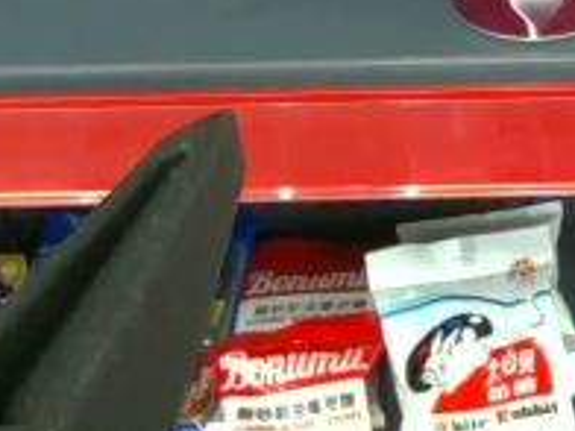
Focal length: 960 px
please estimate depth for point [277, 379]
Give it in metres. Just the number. 0.719
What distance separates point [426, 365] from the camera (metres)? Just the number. 0.690
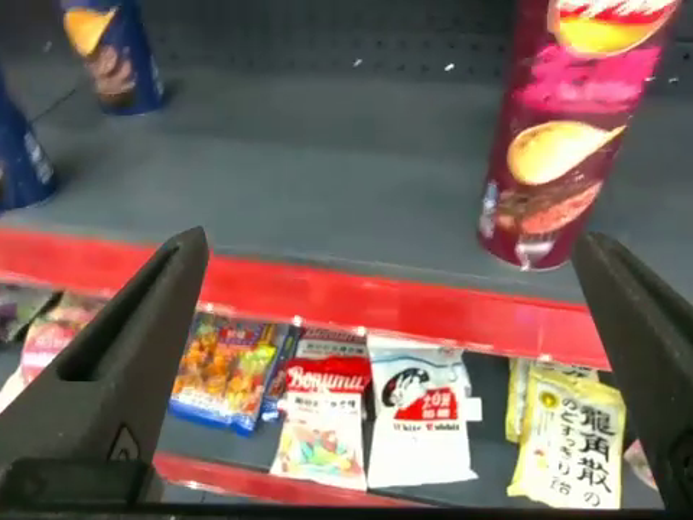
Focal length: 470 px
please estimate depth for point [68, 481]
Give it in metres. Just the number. 0.062
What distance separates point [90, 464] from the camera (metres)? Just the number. 0.065
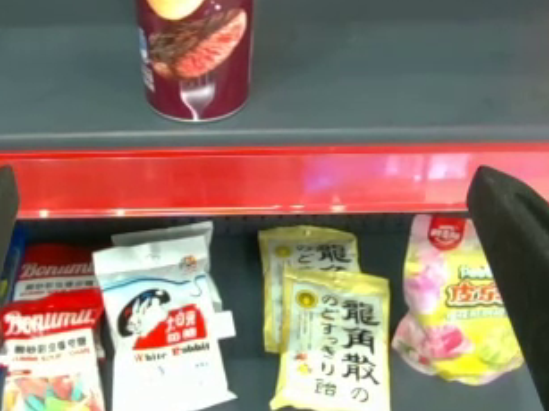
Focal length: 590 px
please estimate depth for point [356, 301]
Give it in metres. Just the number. 0.743
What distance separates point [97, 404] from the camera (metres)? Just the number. 0.634
